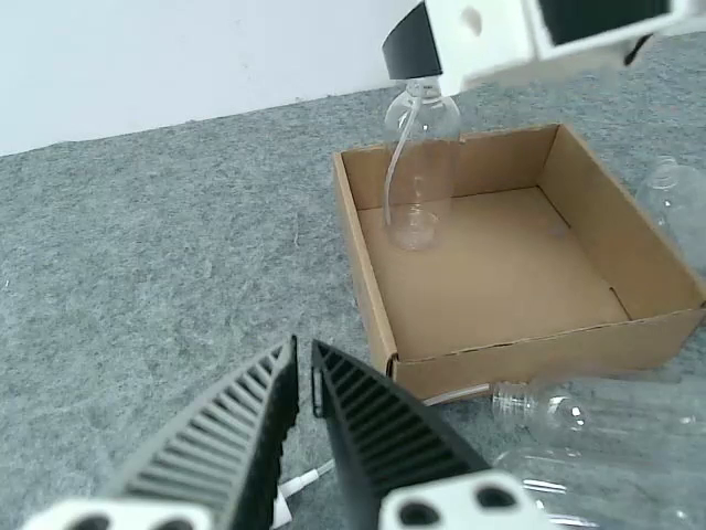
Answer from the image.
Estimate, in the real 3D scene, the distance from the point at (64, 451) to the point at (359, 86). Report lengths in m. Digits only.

0.449

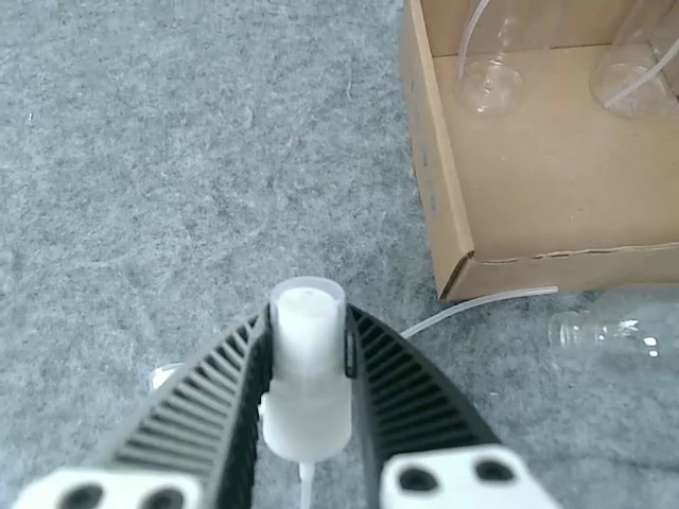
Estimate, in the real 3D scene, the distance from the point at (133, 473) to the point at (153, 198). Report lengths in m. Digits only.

0.250

